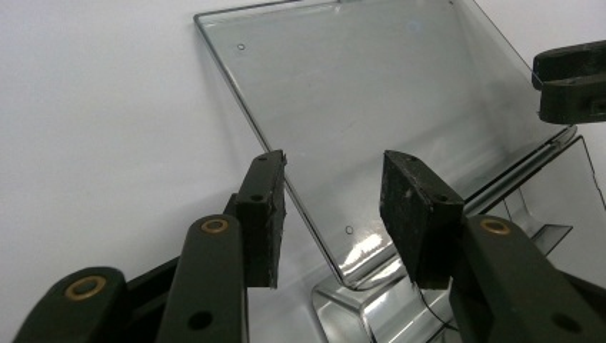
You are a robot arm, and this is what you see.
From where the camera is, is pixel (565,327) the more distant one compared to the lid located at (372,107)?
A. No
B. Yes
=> A
